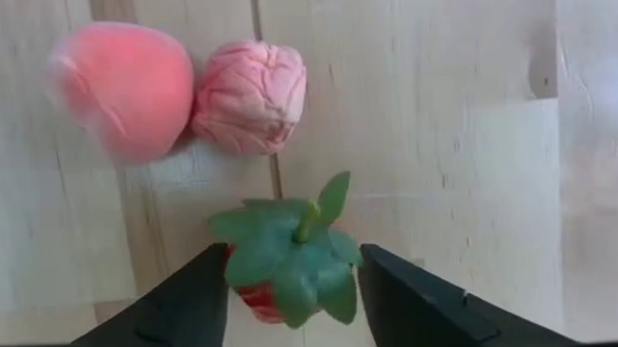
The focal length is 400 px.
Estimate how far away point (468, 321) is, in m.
0.065
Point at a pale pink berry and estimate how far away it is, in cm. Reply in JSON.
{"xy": [252, 96], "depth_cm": 8.8}
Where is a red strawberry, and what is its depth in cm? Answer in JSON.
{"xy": [286, 267], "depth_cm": 9.9}
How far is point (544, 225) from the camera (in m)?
0.121
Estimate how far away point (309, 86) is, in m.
0.112
